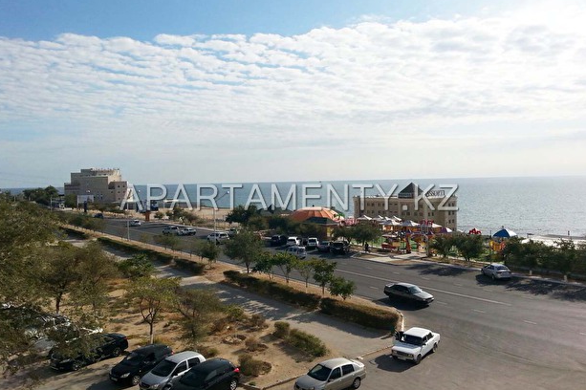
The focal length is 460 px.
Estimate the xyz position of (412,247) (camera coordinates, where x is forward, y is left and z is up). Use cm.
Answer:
(5438, -1406, -614)

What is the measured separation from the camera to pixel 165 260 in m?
44.3

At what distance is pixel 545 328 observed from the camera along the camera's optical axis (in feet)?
75.7

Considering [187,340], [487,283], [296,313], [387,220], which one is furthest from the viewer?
[387,220]

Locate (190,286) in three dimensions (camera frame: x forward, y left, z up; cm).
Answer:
(3438, 760, -679)

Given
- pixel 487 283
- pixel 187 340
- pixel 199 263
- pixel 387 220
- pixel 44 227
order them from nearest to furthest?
pixel 44 227
pixel 187 340
pixel 487 283
pixel 199 263
pixel 387 220

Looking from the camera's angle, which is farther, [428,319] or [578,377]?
[428,319]

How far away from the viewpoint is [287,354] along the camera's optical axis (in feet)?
67.7

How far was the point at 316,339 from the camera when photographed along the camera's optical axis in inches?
827

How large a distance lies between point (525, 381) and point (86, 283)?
64.3 feet

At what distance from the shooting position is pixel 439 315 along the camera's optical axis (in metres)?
25.9

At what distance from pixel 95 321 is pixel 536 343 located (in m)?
19.0

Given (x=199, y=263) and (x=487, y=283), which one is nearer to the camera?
(x=487, y=283)

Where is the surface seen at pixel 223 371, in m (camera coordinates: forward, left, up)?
(16.71, 2.52, -6.38)

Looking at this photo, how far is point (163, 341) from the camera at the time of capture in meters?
22.3

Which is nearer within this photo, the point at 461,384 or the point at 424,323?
the point at 461,384

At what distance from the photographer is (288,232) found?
211 ft

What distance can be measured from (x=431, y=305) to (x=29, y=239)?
22.0 m

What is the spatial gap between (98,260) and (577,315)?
27647 millimetres

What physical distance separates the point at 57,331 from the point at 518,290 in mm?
28021

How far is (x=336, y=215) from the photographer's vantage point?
77720 mm

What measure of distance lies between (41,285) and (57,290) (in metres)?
6.80

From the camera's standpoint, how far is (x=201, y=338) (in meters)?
20.5
